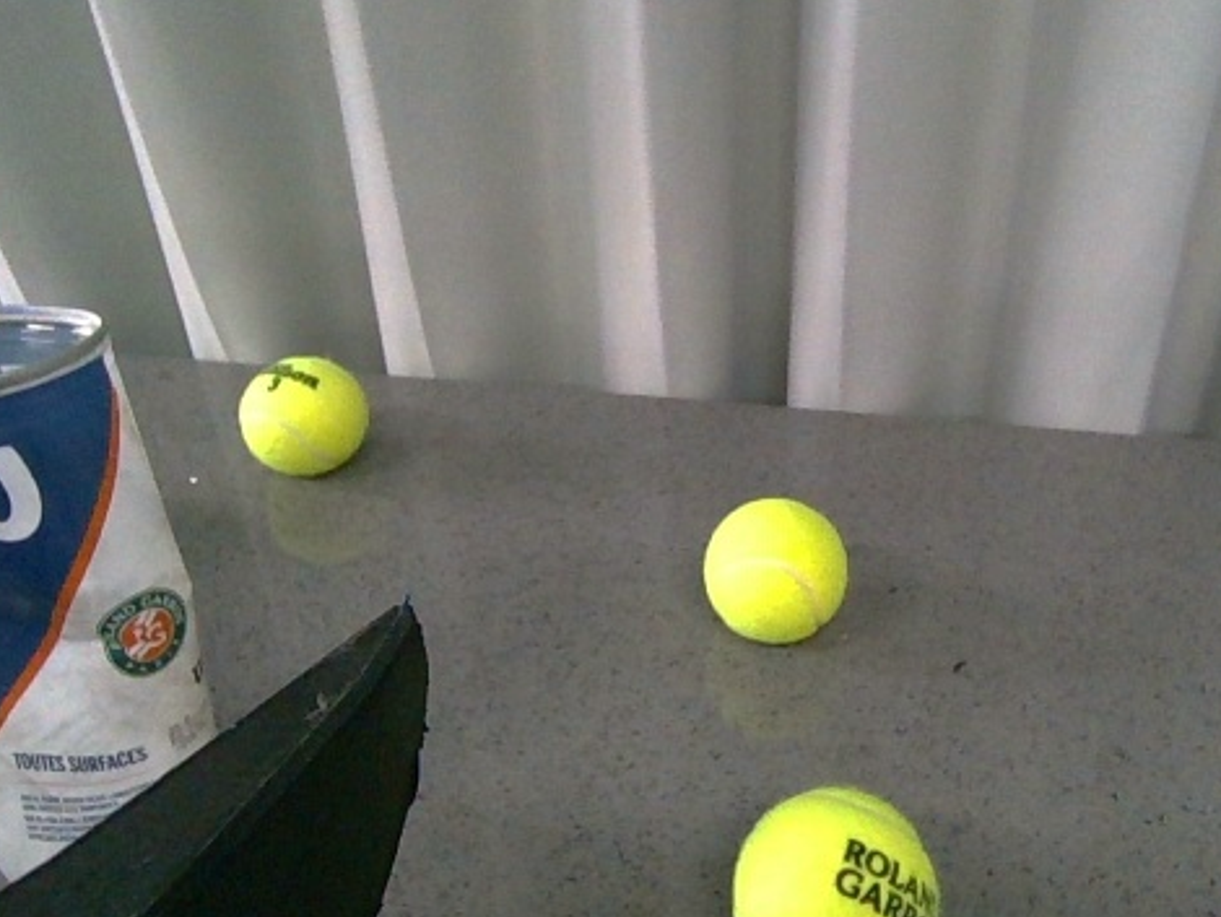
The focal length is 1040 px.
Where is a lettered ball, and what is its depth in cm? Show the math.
Pixel: (302, 411)
Edges: (303, 357), (303, 474)
Size in pixels = 474 − 357 = 117 px
True size ≈ 6.7 cm
Distance from the camera = focal length × true size ÷ size in pixels = 1040 × 6.7 ÷ 117 = 59.6 cm
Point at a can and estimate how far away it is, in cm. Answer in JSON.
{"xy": [66, 681], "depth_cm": 29.9}
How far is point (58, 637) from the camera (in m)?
0.291
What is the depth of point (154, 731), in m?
0.327
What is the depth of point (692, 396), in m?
0.704
